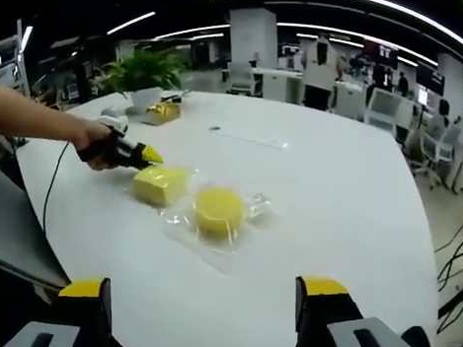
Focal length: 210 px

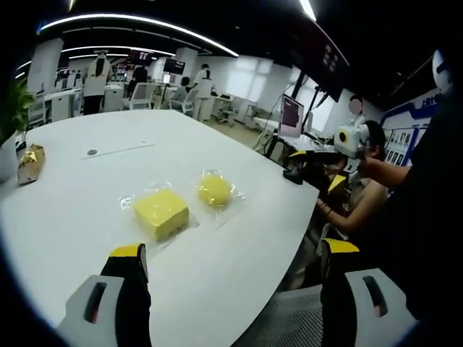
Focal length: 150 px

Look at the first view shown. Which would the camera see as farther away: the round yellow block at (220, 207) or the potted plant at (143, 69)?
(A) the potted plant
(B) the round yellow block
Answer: A
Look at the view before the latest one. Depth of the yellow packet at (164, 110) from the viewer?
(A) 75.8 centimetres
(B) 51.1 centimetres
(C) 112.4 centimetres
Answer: A
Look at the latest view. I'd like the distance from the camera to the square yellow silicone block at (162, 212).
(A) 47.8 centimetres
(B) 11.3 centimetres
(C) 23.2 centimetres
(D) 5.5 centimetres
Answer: C
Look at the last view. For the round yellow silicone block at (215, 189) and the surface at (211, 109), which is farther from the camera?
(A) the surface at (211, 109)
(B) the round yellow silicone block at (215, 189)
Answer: A
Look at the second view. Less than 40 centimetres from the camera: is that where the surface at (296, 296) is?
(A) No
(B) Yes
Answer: B
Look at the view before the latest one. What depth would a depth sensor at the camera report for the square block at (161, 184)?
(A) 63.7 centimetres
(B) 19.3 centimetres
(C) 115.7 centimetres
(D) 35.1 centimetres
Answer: D
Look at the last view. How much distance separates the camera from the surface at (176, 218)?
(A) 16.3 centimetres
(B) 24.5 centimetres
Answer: B
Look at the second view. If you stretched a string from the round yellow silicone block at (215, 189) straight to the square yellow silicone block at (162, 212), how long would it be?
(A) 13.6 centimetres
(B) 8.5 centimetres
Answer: A
